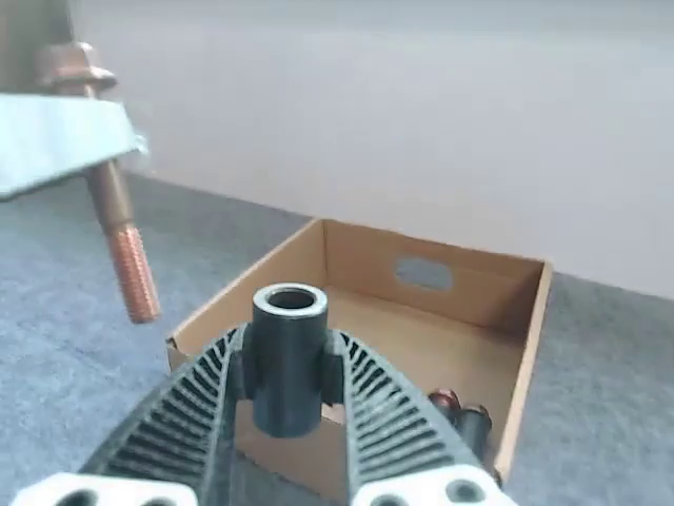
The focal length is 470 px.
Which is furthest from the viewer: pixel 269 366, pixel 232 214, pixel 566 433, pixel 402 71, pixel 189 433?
pixel 232 214

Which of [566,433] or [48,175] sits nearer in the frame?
[48,175]

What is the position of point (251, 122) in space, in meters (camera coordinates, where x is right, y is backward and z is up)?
(-0.105, -0.536, 0.146)

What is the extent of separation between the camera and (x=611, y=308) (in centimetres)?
39.1

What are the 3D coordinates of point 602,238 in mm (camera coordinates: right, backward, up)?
(219, -405, 12)

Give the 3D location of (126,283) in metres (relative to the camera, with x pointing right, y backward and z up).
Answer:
(-0.061, -0.133, -0.008)

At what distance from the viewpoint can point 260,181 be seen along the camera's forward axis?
0.569m

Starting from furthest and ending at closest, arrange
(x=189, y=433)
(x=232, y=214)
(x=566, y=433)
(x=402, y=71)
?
(x=232, y=214)
(x=402, y=71)
(x=566, y=433)
(x=189, y=433)

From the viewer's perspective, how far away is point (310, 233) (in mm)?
373

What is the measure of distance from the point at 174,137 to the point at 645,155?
514mm

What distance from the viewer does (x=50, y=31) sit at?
589mm

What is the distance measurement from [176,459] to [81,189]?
0.719m

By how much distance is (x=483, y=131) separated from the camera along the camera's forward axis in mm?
414

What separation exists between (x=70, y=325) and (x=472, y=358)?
0.328m

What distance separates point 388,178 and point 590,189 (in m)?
0.182

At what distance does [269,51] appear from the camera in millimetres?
484

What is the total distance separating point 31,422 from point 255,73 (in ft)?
1.230

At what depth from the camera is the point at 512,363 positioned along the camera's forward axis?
33.3 centimetres

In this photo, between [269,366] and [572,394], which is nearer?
[269,366]

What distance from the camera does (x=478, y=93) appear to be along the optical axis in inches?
15.83

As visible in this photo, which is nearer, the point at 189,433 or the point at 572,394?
the point at 189,433

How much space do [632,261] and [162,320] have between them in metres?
0.399

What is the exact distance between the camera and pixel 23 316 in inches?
16.18
